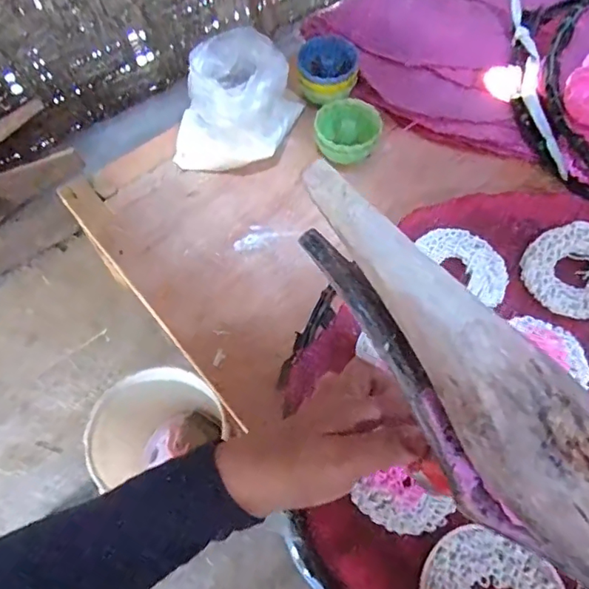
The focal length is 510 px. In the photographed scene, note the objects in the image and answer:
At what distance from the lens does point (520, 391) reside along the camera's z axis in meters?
0.208

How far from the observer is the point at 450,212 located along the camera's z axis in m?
0.443

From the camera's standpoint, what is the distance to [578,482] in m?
0.203

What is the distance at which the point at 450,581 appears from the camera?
1.043 feet

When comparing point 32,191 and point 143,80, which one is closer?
point 32,191

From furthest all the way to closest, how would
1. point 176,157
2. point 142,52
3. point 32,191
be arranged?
point 142,52
point 32,191
point 176,157

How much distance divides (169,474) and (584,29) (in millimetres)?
564

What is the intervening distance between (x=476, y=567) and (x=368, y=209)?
247 mm

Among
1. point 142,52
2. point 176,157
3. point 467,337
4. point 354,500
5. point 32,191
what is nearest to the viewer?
point 467,337

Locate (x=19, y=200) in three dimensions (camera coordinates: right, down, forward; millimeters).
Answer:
(-330, -113, 611)

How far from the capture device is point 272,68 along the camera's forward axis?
1.570 ft

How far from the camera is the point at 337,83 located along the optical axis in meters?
0.509

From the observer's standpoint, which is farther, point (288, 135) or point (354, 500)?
point (288, 135)

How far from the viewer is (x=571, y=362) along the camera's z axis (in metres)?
0.380

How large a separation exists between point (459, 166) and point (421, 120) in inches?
2.38

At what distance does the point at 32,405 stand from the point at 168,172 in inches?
22.88

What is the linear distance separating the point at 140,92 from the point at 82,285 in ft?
0.966

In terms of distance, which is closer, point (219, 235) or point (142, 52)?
point (219, 235)

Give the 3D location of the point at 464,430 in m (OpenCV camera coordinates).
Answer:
(0.070, 0.056, 0.210)

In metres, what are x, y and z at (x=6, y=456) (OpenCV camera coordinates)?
(-0.524, 0.294, 0.926)

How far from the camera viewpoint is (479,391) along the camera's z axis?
206mm

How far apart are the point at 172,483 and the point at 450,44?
0.527 metres

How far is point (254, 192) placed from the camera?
48.6cm
